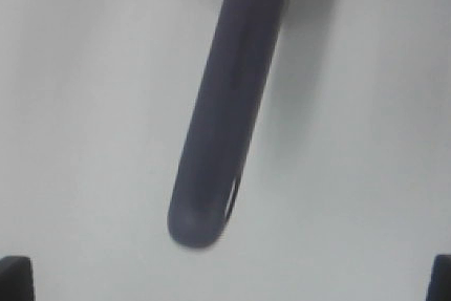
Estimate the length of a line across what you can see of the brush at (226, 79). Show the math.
Actual size ≈ 2.7 cm
Edges: (204, 73), (263, 89)
Size in the image = √((263 − 204)² + (89 − 73)²) = 61 px
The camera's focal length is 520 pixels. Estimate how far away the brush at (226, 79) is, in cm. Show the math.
Depth = focal length × actual size ÷ size in the image = 520 × 2.7 ÷ 61 = 23.0 cm
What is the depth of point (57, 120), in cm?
35.8
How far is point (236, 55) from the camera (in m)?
0.228
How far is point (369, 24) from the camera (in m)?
0.344
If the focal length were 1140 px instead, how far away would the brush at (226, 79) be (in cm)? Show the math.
Depth = focal length × actual size ÷ size in the image = 1140 × 2.7 ÷ 61 = 50.5 cm
